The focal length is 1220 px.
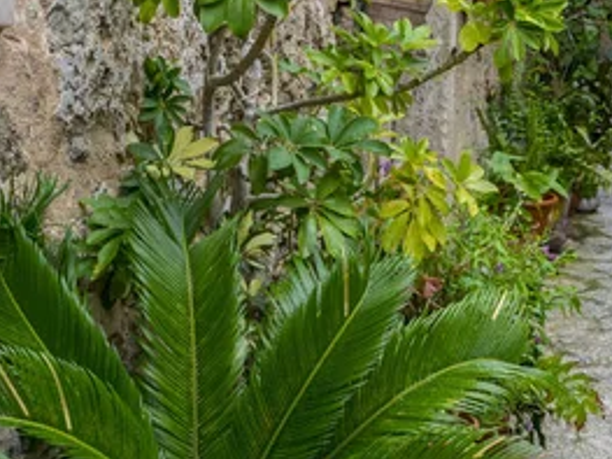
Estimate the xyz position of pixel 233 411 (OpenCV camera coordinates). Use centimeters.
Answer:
(-14, 35, 232)

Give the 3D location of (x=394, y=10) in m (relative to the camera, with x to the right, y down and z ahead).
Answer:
(0.33, -0.81, 4.59)

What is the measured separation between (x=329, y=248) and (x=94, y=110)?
60 cm

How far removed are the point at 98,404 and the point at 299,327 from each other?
0.46 meters

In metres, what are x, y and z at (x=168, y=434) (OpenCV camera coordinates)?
(-0.26, 0.39, 2.30)

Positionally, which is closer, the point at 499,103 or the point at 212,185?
the point at 212,185

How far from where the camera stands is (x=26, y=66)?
7.83 feet

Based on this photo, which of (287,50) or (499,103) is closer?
(287,50)

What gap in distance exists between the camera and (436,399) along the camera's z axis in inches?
92.7

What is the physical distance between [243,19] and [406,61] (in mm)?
839

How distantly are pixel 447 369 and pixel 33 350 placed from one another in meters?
0.82

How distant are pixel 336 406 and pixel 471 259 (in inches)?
89.3

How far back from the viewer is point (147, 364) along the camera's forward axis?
7.74 feet

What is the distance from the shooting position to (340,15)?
489 cm

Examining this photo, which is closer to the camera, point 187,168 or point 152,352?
point 152,352

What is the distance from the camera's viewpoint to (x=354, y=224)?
2896mm

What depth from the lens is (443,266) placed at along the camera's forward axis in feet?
14.6

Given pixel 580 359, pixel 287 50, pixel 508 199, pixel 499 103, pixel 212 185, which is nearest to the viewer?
pixel 212 185

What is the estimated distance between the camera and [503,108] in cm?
778

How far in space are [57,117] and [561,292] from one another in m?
2.76

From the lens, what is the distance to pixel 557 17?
2.99m

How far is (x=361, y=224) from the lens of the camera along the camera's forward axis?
2.99 metres

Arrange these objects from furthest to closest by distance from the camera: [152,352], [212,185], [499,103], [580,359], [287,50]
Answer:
[499,103]
[580,359]
[287,50]
[212,185]
[152,352]
